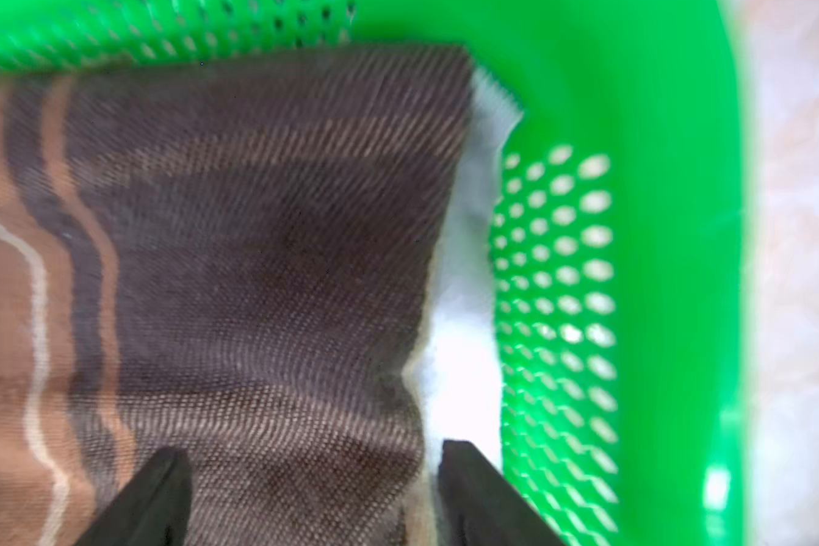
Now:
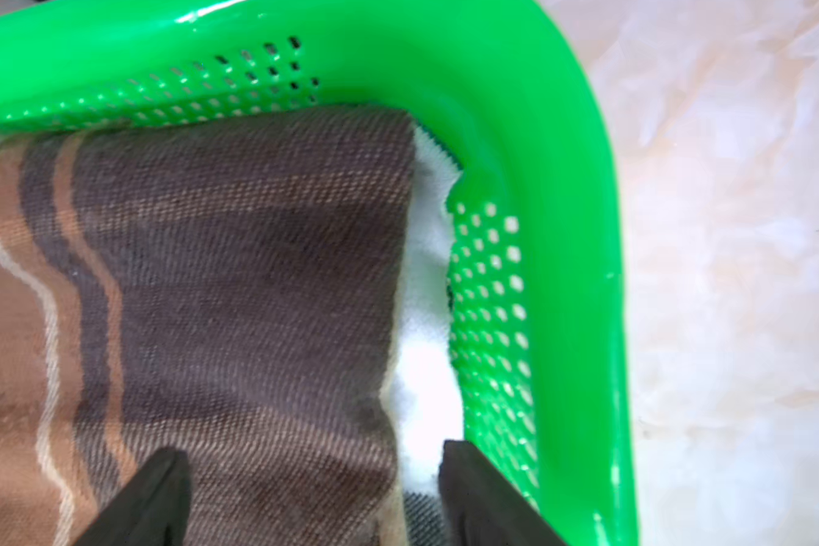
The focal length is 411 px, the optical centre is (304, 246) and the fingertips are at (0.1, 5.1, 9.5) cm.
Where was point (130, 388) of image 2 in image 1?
[128, 360]
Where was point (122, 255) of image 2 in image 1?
[123, 215]
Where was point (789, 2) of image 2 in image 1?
out of view
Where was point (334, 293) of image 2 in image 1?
[361, 258]
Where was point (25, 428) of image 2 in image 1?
[14, 400]
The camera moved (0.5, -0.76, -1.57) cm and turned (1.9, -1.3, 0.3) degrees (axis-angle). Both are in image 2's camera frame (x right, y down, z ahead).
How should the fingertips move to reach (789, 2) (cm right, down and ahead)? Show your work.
Same point in image 1: out of view, so can't triangulate
Depth: about 15.6 cm
Right of the camera: about 18.5 cm
Down from the camera: about -8.7 cm
Offset = (right, down, depth) - fingertips = (18.5, -8.7, 15.6) - (0.1, 5.1, 9.5) = (18.4, -13.8, 6.1) cm
Would closing now pinch that exact spot? no
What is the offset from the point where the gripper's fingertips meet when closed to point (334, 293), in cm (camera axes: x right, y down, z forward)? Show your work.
Same point in image 1: (361, 258)
Lens distortion: small, but non-square pixels can throw off triangulation
Depth: about 13.4 cm
Right of the camera = (x - centre x) * depth / focal length = (334 - 304) * 13.4 / 411 = 1.0 cm
Down from the camera = (y - centre y) * depth / focal length = (293 - 246) * 13.4 / 411 = 1.5 cm
Offset = (right, down, depth) - fingertips = (1.0, 1.5, 13.4) - (0.1, 5.1, 9.5) = (0.9, -3.6, 3.9) cm
Would closing now pinch that exact spot? no
